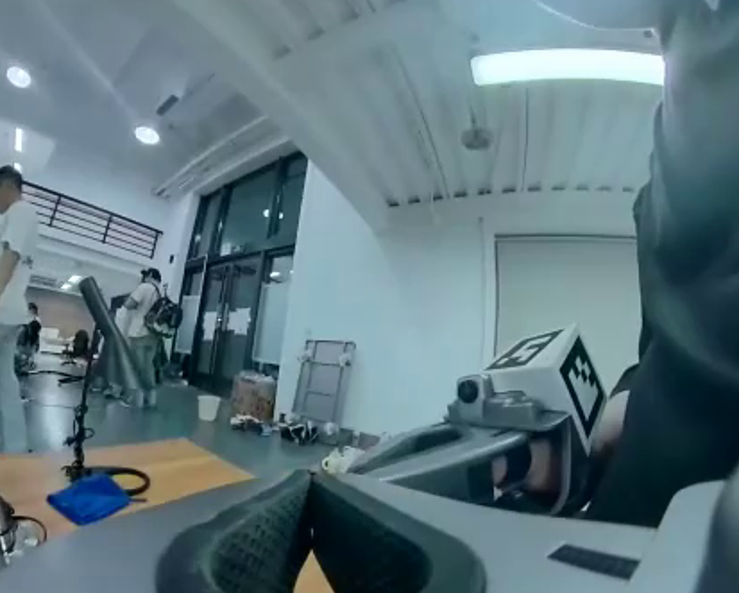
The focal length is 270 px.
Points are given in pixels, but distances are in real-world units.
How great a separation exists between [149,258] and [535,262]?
6790 mm

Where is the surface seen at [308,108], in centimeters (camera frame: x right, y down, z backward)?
(-34.8, -127.8, -164.8)

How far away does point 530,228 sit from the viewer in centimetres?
262.7

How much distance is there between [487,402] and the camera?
179mm

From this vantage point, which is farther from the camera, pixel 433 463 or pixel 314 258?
pixel 314 258

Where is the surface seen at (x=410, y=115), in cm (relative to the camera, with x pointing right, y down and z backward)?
(34.2, -132.4, -188.5)

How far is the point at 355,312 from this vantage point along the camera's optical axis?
3.024 meters

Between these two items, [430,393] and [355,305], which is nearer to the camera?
[430,393]

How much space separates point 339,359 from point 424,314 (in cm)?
102.4

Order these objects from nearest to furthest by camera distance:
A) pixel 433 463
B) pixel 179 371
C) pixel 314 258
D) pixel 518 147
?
1. pixel 433 463
2. pixel 518 147
3. pixel 314 258
4. pixel 179 371

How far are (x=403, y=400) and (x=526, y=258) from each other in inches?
73.87

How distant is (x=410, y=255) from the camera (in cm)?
299.2

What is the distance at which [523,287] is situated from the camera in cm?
262.1

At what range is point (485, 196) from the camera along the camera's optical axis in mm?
2798

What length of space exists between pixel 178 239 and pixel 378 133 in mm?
4829

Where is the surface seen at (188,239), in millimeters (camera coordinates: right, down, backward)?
(-3708, -1346, -4885)

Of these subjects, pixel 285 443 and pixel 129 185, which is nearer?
pixel 285 443

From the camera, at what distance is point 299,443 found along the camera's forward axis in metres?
2.397

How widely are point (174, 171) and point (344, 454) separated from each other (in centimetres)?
633.0

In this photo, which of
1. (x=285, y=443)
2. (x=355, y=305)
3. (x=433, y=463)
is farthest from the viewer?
(x=355, y=305)

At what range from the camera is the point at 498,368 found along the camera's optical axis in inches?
7.88

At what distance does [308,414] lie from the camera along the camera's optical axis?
2.732 m

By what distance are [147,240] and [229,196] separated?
2148mm
